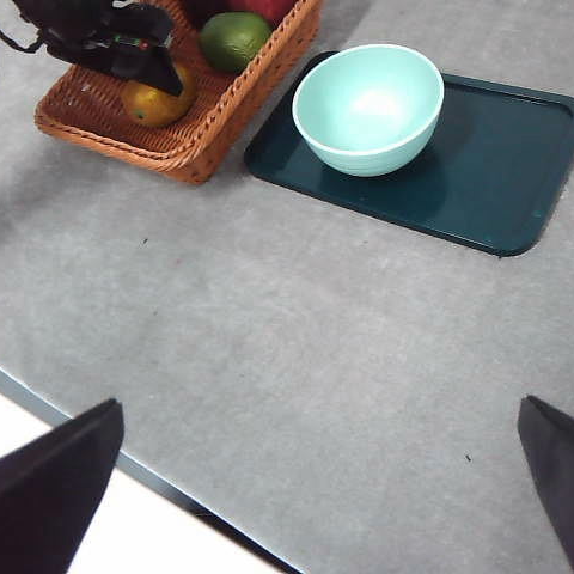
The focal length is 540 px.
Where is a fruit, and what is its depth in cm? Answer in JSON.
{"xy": [156, 105], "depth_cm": 49.2}
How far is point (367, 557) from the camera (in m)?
0.324
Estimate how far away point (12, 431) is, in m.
0.415
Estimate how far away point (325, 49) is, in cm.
55.7
